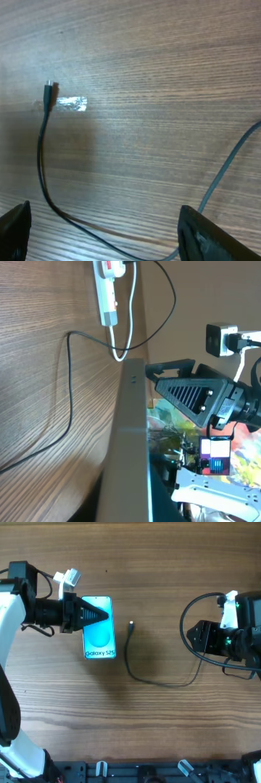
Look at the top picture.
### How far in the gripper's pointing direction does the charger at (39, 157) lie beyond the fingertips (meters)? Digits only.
0.201

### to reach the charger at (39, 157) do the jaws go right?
Nope

